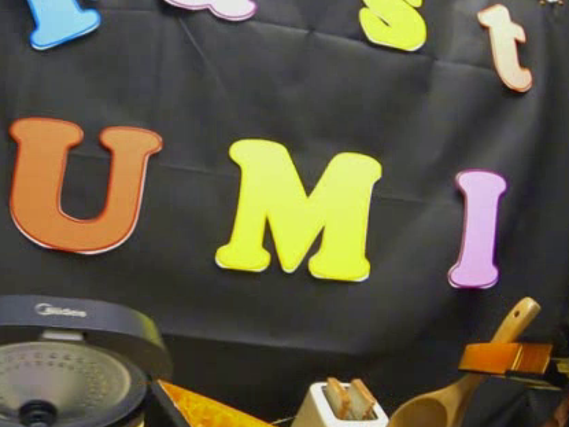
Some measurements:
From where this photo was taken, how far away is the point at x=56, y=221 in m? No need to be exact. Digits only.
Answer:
0.80
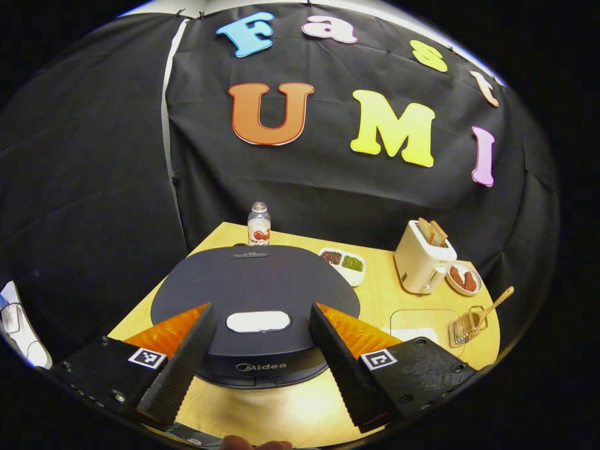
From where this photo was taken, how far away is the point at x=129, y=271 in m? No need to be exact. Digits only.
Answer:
0.59
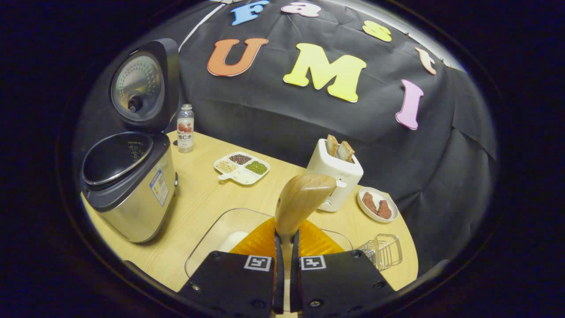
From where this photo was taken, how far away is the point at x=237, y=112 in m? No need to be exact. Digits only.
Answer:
0.62
